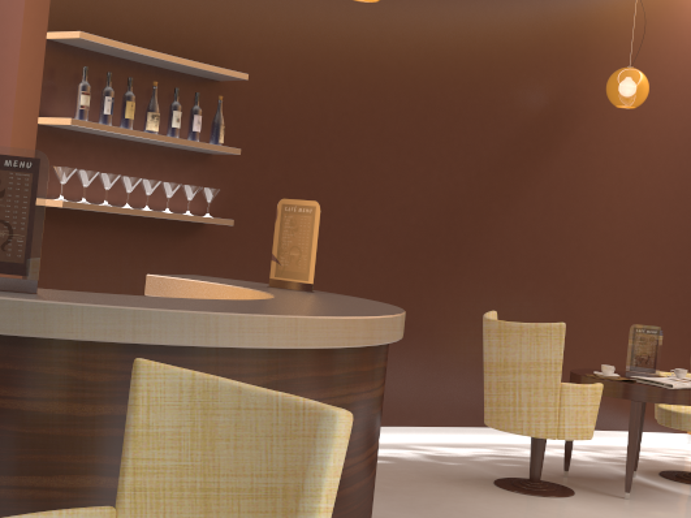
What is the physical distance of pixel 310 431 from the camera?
2458mm

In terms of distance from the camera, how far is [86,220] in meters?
6.32

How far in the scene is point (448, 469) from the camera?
23.7 feet

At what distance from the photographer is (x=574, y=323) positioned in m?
8.78

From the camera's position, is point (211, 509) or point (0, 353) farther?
point (0, 353)

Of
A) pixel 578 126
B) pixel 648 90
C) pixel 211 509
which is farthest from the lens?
pixel 578 126

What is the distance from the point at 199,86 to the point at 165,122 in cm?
34

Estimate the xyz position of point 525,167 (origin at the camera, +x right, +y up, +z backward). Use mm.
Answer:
(1323, 677, -8504)

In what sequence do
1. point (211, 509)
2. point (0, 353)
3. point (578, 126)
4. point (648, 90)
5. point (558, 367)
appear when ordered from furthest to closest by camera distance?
point (578, 126) > point (648, 90) > point (558, 367) > point (0, 353) > point (211, 509)

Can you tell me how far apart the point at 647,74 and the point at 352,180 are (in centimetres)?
274

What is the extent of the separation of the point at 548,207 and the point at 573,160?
42 cm

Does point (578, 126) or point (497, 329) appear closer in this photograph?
point (497, 329)

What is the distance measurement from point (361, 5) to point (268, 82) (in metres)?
0.93

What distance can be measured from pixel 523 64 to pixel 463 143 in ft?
2.58

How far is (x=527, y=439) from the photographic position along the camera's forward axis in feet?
28.8

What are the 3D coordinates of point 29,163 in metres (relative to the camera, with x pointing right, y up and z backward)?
(-0.91, 0.28, -3.32)

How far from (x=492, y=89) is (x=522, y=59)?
1.15 ft

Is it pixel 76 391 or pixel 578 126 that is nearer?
pixel 76 391

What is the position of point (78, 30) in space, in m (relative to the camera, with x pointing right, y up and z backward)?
(-1.43, 1.22, -6.16)

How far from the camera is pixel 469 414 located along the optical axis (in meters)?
8.40

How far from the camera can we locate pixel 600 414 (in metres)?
8.92

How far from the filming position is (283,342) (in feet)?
11.4

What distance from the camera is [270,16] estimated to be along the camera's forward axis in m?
7.21
